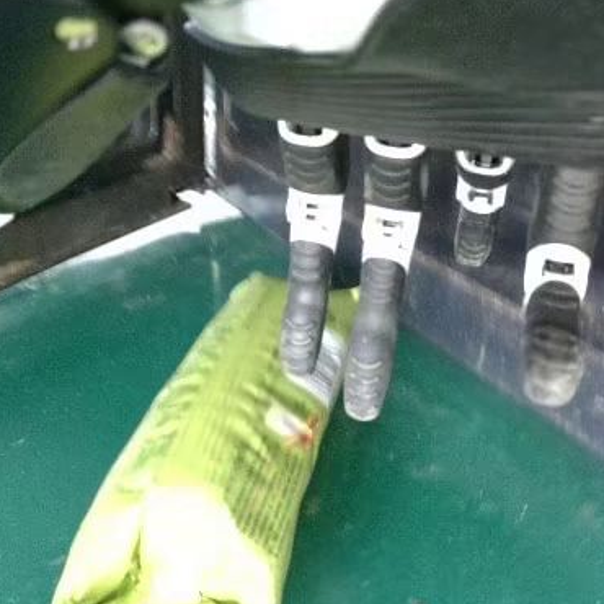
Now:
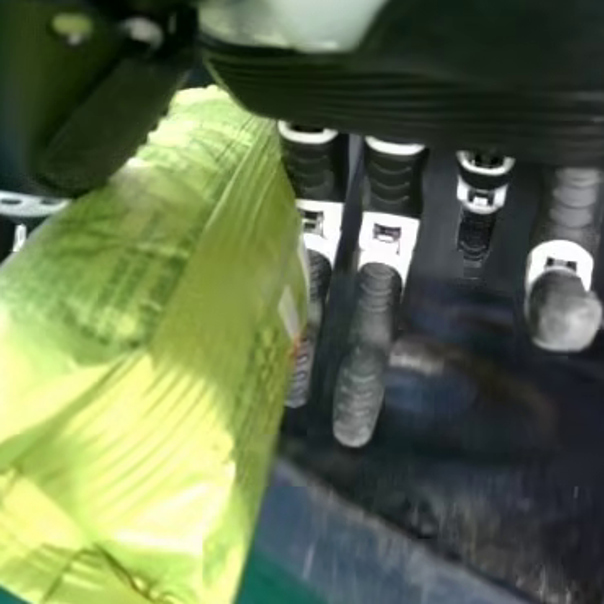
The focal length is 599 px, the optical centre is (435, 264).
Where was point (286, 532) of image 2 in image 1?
[462, 332]
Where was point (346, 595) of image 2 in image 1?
[513, 382]
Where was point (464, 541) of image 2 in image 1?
out of view
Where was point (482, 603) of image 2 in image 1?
out of view
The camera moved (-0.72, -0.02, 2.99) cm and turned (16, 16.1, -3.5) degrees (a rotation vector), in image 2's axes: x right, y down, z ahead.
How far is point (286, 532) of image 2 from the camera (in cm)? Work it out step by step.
Same point in image 1: (462, 332)
Lens distortion: too large to triangulate
Depth ≈ 18.3 cm
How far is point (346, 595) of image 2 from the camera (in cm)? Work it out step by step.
Same point in image 1: (513, 382)
Lens distortion: too large to triangulate
Depth ≈ 16.9 cm
